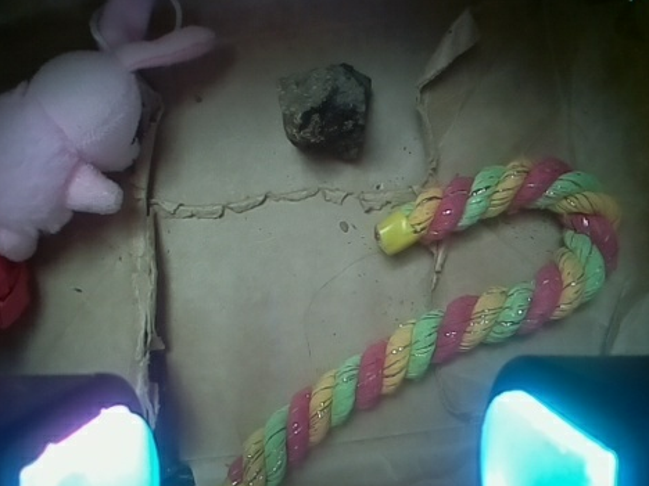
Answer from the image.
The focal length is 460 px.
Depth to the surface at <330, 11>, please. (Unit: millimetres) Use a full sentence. The camera is separated from the surface at <330, 11> by 174 mm.
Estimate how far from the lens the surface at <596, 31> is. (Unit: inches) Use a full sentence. Relative to the camera, the surface at <596, 31> sits at a depth of 6.1 in.
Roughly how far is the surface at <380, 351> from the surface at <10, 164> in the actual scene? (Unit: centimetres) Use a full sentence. Taking depth into account, the surface at <380, 351> and the surface at <10, 164> are 13.6 cm apart.
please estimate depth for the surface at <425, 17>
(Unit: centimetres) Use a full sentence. The surface at <425, 17> appears at a camera distance of 17.4 cm.
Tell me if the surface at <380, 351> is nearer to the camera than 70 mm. Nope.
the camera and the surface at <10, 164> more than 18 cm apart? Nope.
